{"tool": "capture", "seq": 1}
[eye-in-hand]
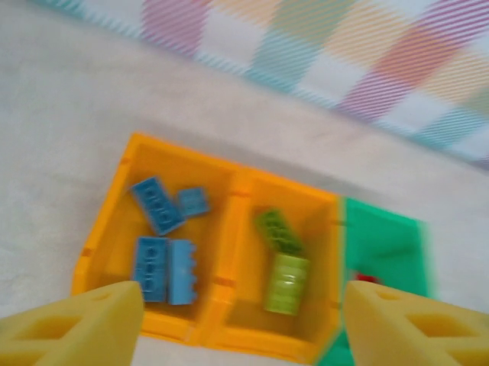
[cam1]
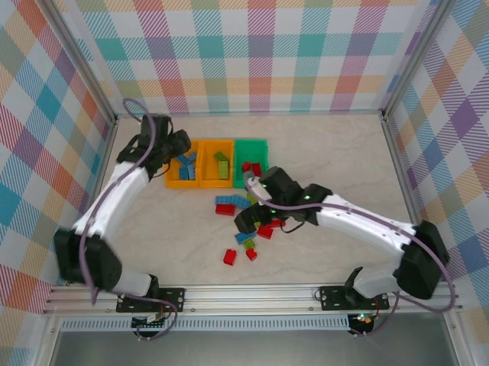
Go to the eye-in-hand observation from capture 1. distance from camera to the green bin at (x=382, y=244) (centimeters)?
About 41.3 centimeters
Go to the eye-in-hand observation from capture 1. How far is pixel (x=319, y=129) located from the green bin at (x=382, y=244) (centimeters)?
About 20.4 centimeters
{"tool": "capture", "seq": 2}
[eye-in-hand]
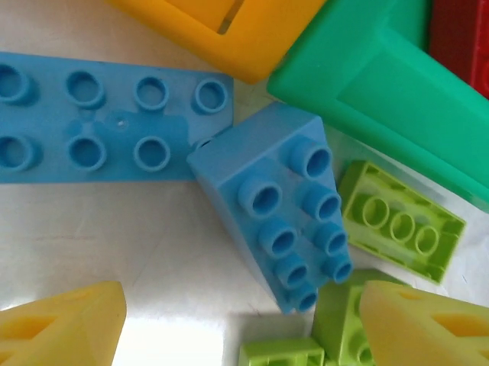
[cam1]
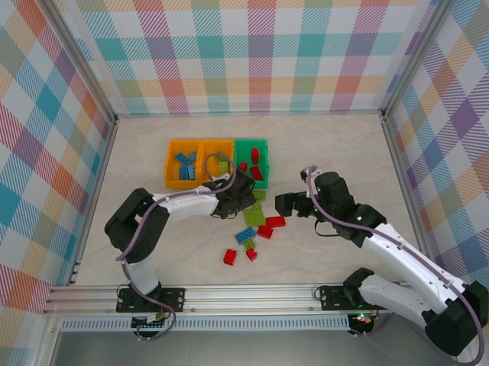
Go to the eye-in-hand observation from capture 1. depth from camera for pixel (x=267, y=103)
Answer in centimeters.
About 48.1 centimeters
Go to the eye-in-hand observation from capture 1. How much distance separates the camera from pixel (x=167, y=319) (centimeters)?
About 26.9 centimeters
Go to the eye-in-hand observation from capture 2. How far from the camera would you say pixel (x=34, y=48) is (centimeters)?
About 8.8 centimeters
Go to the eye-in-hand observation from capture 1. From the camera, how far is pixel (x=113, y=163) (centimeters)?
About 35.8 centimeters
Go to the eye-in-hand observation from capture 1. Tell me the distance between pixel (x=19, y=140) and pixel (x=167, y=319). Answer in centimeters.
About 25.8 centimeters
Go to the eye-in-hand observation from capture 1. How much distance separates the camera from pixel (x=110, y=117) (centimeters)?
About 38.1 centimeters
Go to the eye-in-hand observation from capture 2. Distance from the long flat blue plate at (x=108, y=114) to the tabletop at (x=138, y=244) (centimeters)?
About 4.6 centimeters
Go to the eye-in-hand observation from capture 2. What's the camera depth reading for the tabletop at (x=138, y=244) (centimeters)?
About 10.3 centimeters
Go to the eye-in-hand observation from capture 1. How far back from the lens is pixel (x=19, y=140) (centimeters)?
About 33.3 centimeters
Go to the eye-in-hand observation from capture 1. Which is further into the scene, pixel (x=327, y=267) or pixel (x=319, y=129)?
Pixel (x=319, y=129)
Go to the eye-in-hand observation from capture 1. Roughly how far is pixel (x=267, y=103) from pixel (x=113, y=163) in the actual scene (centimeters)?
About 25.3 centimeters
